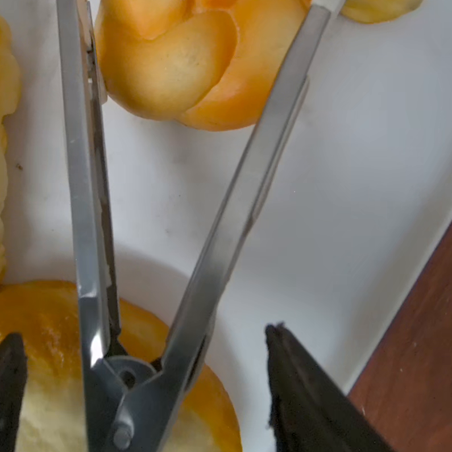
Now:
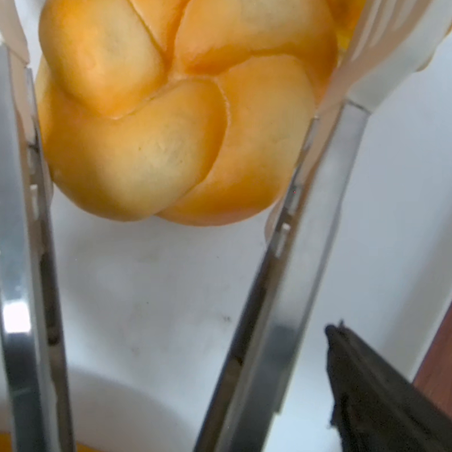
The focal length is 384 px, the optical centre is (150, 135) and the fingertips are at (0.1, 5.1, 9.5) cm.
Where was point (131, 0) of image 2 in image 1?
out of view
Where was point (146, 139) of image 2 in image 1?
[172, 48]
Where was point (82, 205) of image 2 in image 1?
[126, 107]
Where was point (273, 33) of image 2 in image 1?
out of view
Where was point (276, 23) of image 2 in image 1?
out of view
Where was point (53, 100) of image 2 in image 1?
[106, 30]
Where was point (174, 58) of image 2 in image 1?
out of view
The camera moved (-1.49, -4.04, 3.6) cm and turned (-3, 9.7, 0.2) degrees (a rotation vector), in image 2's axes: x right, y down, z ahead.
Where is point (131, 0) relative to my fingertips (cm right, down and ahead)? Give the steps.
Match in image 1: out of view, so can't triangulate
Estimated depth ≈ 11.0 cm
Right of the camera ≈ -0.5 cm
Down from the camera ≈ -3.6 cm
From the fingertips = (right, down, depth) - fingertips = (-0.5, -3.6, 11.0) - (0.1, 5.1, 9.5) = (-0.6, -8.7, 1.5) cm
Between the fingers? no
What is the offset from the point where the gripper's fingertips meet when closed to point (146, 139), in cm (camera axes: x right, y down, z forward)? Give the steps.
Match in image 1: (172, 48)
Lens distortion: small
With the camera's turn undone = (172, 48) rotated by (3, -9.7, -0.2) degrees = (106, 26)
Parallax in y = 26 - 139 = -113 px
Pixels from centre = 26 - 135 = -109 px
Depth = (focal length · move down - pixels from centre · move ahead) / parallax = (384 · (-4.04) - (-109) · 3.6) / (-113) = (-1551.36 - (-392.4)) / (-113) = -1158.96 / (-113) = 10.3 cm
Right of the camera = (x - centre x) · depth / focal length = (146 - 150) · 10.3 / 384 = -0.1 cm
Down from the camera = (y - centre y) · depth / focal length = (139 - 135) · 10.3 / 384 = 0.1 cm
From the fingertips = (right, down, depth) - fingertips = (-0.1, 0.1, 10.3) - (0.1, 5.1, 9.5) = (-0.2, -5.0, 0.8) cm
Between the fingers? no
